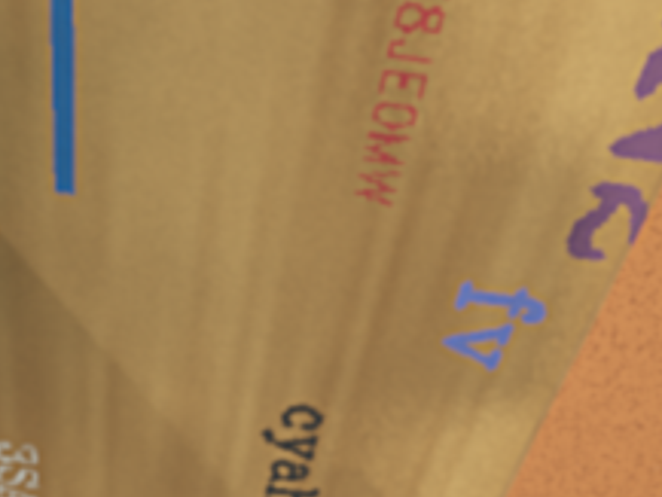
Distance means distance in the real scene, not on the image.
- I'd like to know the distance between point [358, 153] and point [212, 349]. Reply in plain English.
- Somewhere around 2.9 centimetres.
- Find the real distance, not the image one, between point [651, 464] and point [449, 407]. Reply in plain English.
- I'd say 130.8 centimetres.
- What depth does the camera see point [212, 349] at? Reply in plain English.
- Approximately 10.3 centimetres.
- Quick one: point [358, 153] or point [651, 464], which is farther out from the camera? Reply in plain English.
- Point [651, 464] is the farther one.
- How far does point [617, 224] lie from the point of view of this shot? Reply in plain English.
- Roughly 9.4 centimetres from the viewpoint.
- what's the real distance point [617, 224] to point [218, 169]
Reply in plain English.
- ~3.8 centimetres
